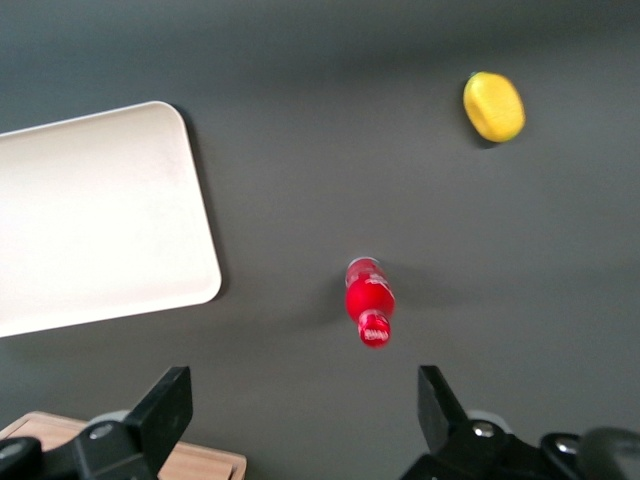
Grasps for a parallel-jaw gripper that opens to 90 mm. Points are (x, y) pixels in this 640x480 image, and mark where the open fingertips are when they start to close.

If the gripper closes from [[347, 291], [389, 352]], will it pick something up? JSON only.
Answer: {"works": true}

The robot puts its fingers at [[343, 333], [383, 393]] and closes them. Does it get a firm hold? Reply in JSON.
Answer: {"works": false, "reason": "slips"}

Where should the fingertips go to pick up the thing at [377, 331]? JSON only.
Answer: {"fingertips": [[337, 302], [401, 344]]}

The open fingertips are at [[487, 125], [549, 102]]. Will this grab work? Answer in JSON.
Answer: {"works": false, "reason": "finger_hits_object"}

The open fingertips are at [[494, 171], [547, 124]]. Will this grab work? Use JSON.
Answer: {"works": false, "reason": "misses"}

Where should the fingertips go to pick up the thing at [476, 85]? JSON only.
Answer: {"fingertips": [[457, 121], [520, 94]]}

